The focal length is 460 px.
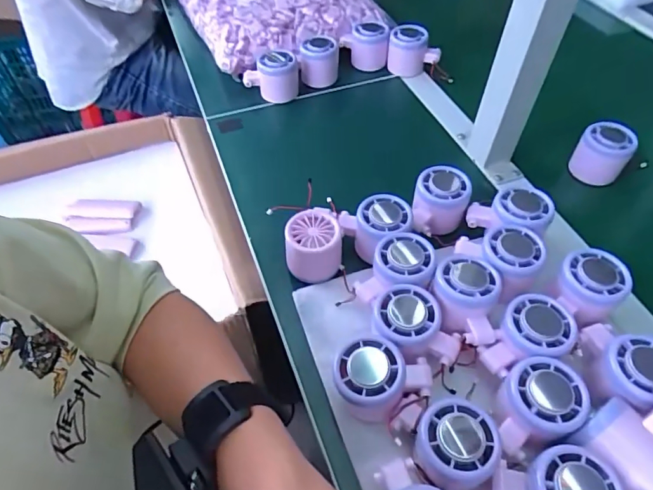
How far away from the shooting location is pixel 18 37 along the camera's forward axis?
62.12 inches

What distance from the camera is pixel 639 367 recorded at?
1.180 feet

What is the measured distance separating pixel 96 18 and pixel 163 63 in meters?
0.167

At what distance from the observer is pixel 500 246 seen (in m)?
0.424

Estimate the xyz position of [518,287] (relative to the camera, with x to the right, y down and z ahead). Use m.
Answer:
(0.170, 0.037, 0.415)

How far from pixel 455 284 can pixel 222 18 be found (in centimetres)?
59.4

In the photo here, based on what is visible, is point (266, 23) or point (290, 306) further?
point (266, 23)

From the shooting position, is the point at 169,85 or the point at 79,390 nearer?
the point at 79,390

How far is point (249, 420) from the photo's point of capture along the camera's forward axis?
0.838 ft

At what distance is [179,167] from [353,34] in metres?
0.363

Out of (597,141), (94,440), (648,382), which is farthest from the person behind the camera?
(597,141)

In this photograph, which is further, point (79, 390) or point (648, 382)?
point (648, 382)

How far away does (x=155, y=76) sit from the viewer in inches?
43.84

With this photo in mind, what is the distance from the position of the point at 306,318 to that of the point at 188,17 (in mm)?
659

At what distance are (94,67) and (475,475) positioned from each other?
1121 mm

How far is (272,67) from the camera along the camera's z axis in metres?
0.642

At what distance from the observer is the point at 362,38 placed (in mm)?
692

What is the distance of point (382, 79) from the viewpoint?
70.4 cm

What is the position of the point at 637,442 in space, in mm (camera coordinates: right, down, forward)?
(215, 136, 327)

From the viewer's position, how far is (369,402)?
1.124ft

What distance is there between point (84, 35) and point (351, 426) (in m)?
1.028

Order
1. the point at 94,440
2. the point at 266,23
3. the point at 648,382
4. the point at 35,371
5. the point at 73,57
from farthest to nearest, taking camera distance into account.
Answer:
the point at 73,57, the point at 266,23, the point at 648,382, the point at 94,440, the point at 35,371

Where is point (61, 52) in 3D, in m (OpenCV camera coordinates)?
(-0.594, -0.432, 1.022)
